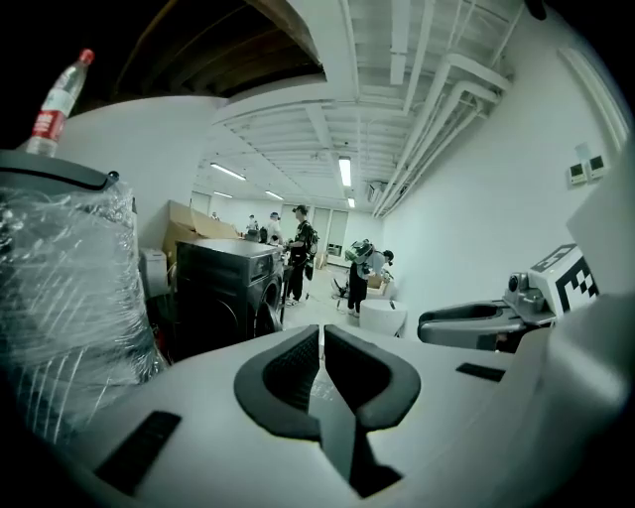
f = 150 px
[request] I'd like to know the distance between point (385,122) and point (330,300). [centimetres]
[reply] 312 centimetres
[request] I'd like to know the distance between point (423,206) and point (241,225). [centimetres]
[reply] 524 centimetres
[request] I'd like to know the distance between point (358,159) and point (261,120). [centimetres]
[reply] 168 centimetres
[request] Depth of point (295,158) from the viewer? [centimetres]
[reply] 298 centimetres
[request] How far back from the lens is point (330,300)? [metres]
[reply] 3.03 metres
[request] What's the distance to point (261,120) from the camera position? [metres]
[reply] 1.74 metres
